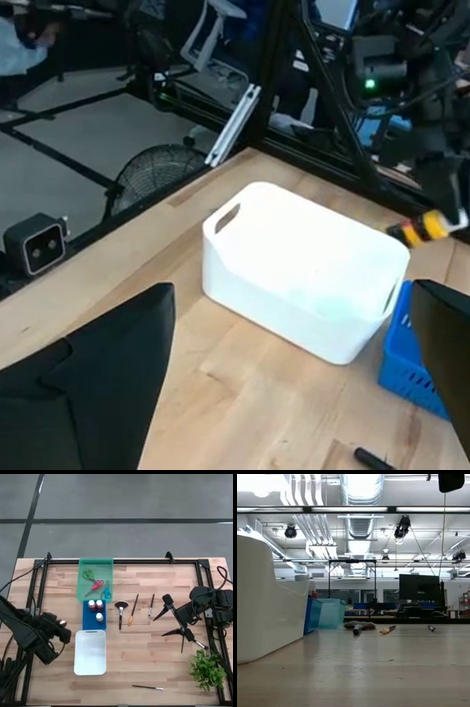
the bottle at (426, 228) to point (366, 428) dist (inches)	9.2
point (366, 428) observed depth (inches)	14.3
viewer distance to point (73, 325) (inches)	15.8
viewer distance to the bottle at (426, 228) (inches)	18.6
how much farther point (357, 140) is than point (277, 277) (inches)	6.1
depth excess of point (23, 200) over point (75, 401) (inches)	71.5
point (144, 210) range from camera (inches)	21.9
